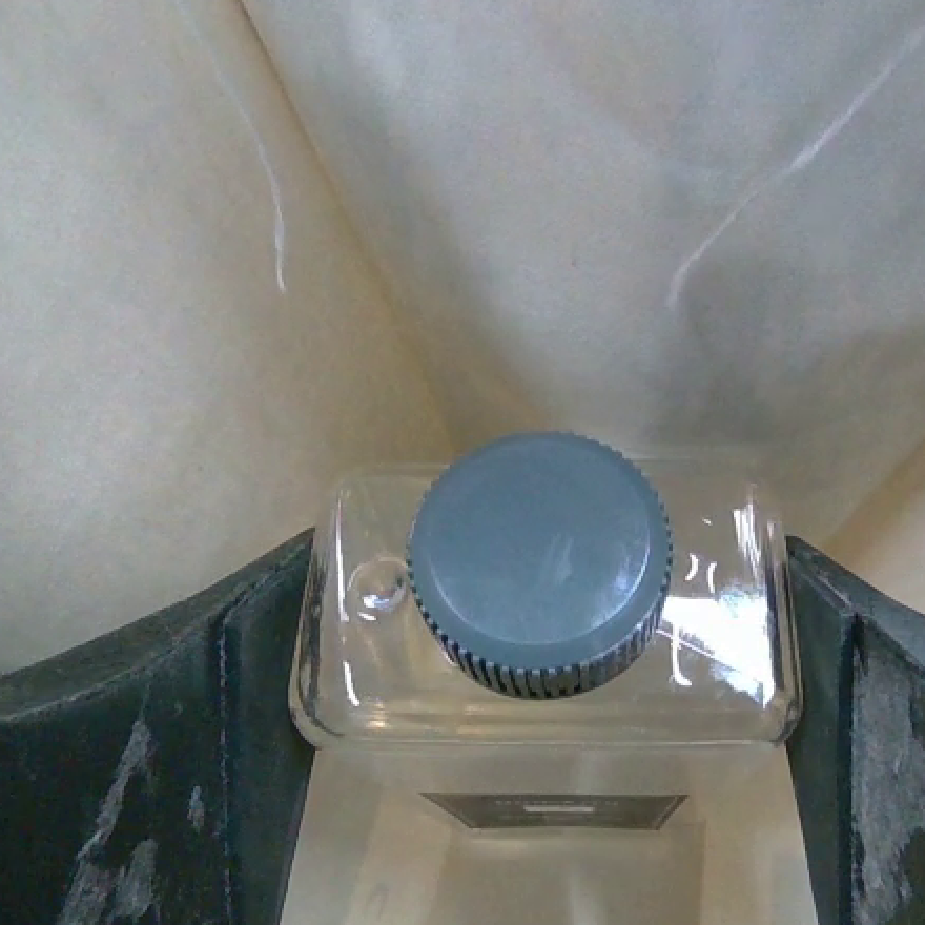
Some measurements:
To grasp the blue cap at pixel (539,556), the gripper must open about 3 centimeters.
